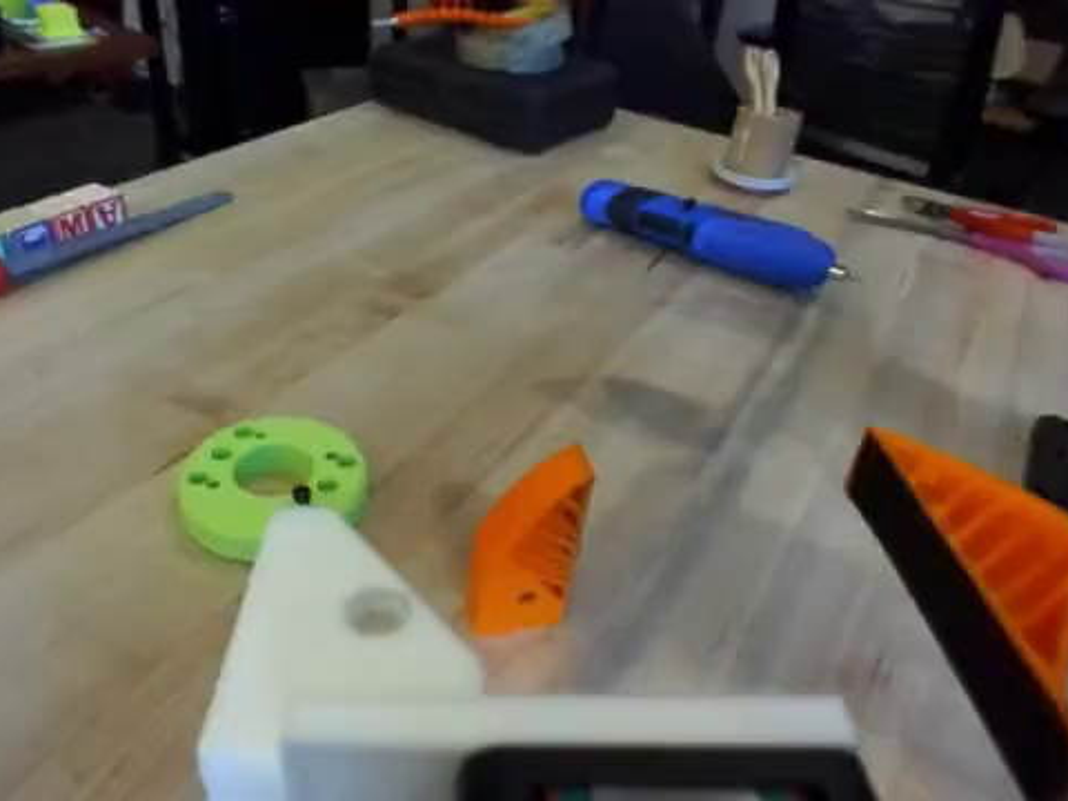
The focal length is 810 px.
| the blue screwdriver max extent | 22.0cm. |
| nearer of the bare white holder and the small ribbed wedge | The bare white holder. |
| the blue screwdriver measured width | 4.4cm. |
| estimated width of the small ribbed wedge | 4.3cm. |
